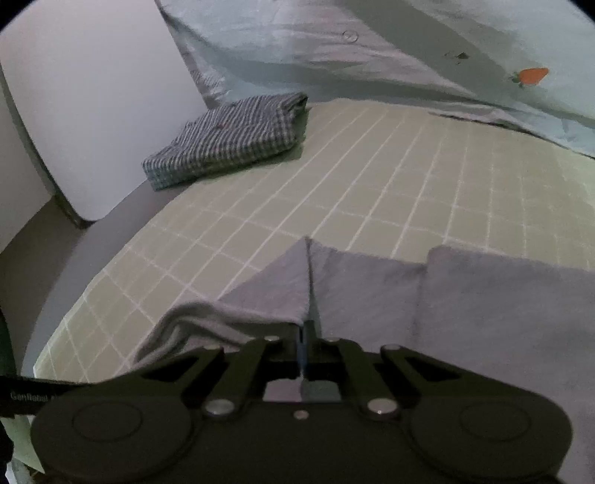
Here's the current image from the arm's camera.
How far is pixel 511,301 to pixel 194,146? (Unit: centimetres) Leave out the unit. 45.5
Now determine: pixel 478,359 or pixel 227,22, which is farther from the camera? pixel 227,22
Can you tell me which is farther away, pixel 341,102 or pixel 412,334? pixel 341,102
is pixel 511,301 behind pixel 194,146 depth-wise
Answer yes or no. no
